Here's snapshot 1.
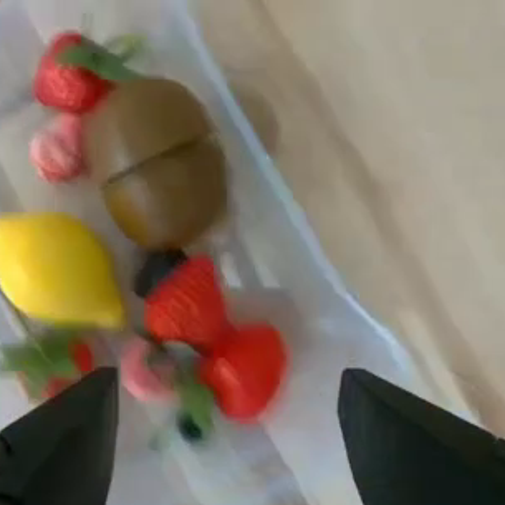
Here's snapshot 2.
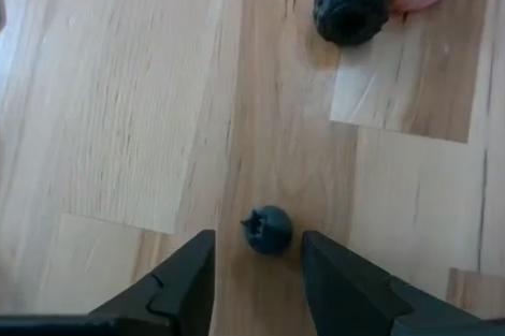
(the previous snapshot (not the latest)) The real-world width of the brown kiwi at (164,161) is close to 1.8 inches.
